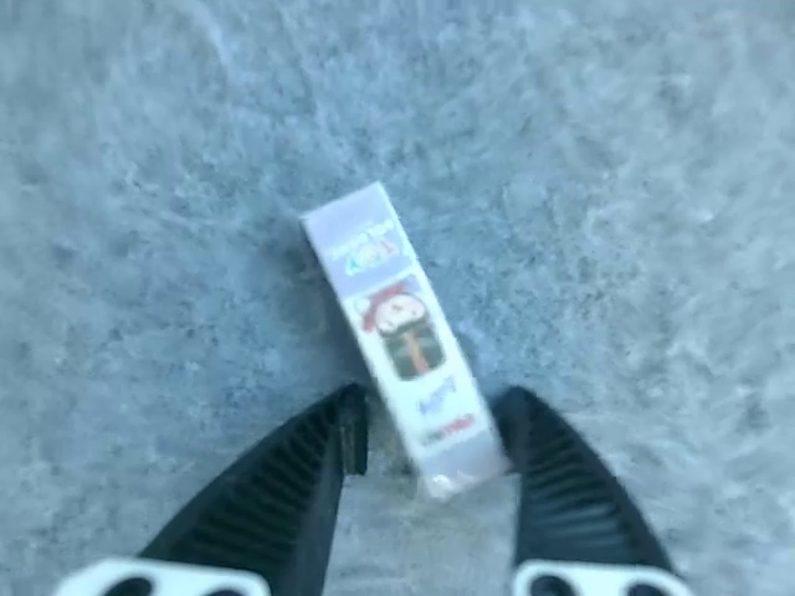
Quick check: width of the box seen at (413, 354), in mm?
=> About 16 millimetres.
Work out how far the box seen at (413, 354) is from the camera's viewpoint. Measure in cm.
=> About 10.1 centimetres.
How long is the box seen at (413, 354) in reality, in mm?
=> About 58 millimetres.
